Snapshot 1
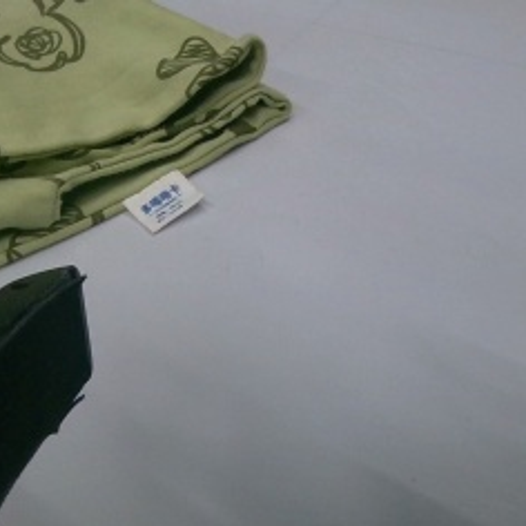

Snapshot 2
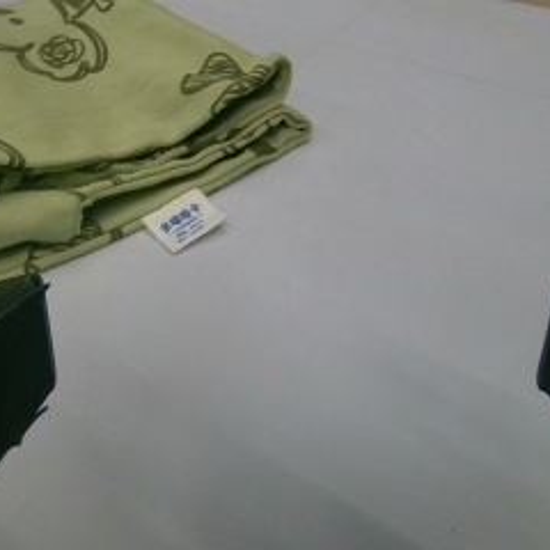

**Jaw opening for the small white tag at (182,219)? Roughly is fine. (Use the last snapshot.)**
27 mm.

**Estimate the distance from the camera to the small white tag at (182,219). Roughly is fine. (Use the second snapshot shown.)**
190 mm.

